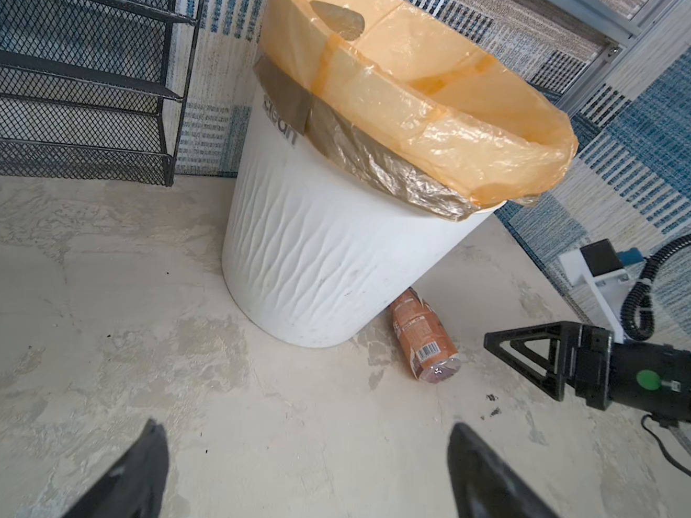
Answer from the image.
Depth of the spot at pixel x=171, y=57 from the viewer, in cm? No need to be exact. about 38 centimeters
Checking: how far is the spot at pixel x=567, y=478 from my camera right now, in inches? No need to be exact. about 20 inches
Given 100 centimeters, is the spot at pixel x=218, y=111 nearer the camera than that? yes
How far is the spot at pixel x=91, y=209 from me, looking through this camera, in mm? about 392 millimeters
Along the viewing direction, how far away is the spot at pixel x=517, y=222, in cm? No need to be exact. about 91 centimeters
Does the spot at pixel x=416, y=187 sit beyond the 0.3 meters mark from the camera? no
